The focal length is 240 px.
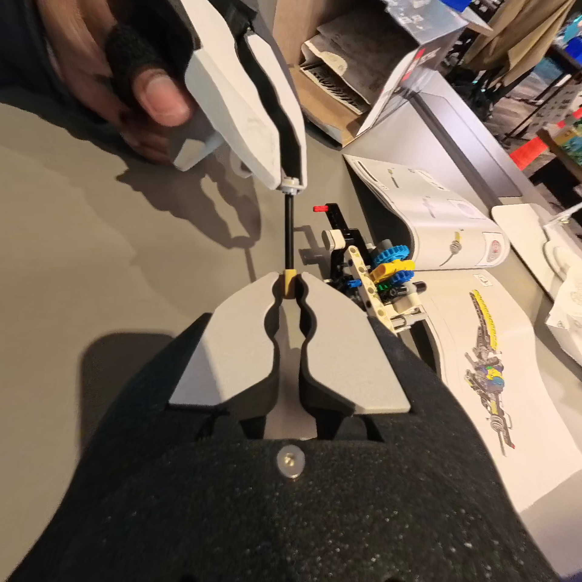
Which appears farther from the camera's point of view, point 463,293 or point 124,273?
point 463,293

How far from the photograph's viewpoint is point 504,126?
3.281m

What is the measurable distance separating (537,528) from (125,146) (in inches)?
16.37

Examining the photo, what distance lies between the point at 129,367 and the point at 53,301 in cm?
5.7

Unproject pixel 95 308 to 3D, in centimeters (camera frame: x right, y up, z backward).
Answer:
(-11.3, -1.0, -14.2)

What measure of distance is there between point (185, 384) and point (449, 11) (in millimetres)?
605

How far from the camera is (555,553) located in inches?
6.55

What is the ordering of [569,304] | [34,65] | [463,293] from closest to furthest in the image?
[34,65] → [463,293] → [569,304]

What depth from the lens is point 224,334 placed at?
0.281 feet

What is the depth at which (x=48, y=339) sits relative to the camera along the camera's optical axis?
128 millimetres

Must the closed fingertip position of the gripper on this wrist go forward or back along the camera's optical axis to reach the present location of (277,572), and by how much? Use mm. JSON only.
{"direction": "back", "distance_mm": 107}

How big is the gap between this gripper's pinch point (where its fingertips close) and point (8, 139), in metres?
0.217

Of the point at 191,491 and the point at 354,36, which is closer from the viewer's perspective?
the point at 191,491

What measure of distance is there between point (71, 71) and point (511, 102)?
19.144ft

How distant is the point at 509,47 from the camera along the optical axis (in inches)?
81.32

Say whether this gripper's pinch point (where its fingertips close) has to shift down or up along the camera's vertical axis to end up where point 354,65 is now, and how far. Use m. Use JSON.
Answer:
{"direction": "up", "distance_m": 0.293}

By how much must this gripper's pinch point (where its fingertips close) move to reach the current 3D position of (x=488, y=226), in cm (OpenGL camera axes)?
(20.0, 5.7, -10.2)

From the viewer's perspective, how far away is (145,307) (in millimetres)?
150

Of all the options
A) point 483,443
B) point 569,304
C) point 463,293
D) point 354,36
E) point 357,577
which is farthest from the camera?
point 354,36

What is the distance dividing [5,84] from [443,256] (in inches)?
14.55

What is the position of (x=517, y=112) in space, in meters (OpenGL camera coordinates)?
(3.414, 2.687, -3.684)

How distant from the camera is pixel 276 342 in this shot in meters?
0.167

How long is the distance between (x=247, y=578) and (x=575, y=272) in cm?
45.8

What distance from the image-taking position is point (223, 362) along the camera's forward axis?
75 mm

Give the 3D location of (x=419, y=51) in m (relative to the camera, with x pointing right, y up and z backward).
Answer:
(0.143, 0.265, -0.271)

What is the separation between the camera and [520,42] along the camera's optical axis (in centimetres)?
201.6

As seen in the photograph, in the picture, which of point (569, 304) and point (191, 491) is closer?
point (191, 491)
